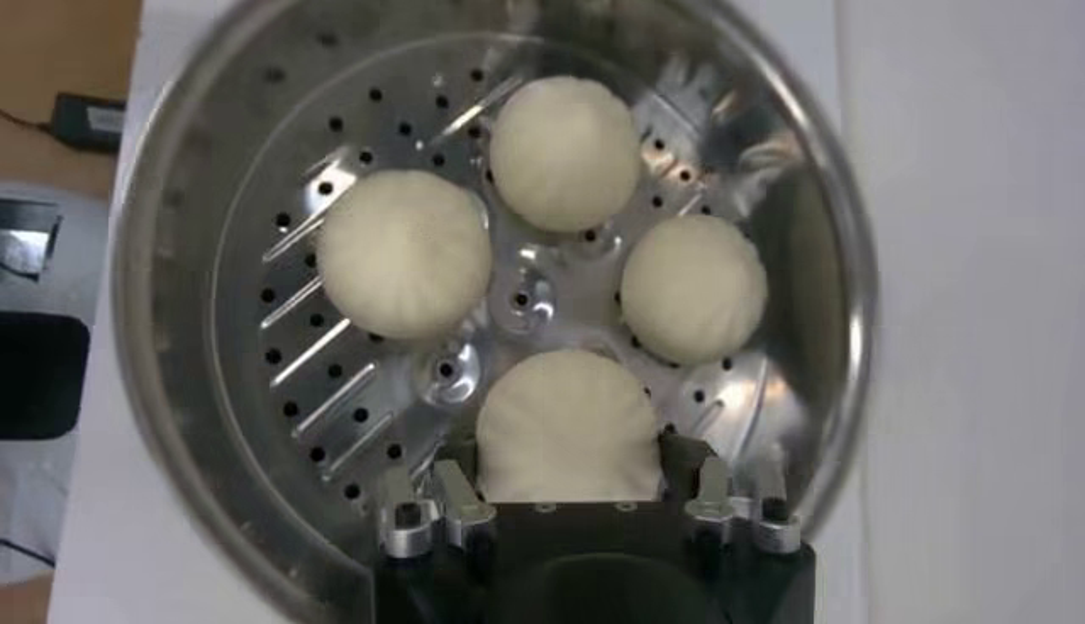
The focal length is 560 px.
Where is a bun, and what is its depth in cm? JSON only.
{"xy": [563, 424], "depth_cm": 23.4}
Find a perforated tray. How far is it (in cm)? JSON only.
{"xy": [324, 382], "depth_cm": 25.3}
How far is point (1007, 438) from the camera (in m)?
0.505
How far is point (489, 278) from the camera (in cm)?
24.9
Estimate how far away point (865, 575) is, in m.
0.457
